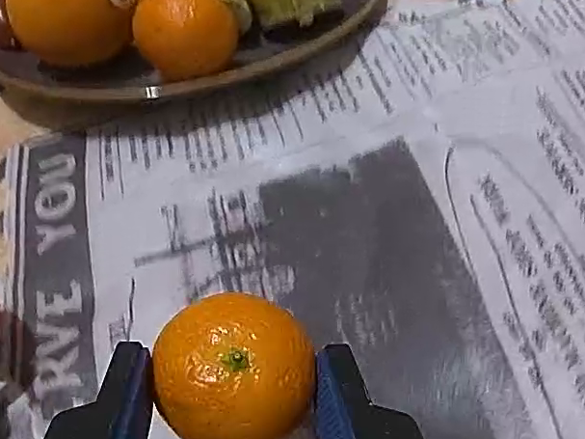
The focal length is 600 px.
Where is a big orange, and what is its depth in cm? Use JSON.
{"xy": [231, 361], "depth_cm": 10.7}
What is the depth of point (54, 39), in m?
0.208
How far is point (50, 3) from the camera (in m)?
0.199
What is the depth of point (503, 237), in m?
0.166
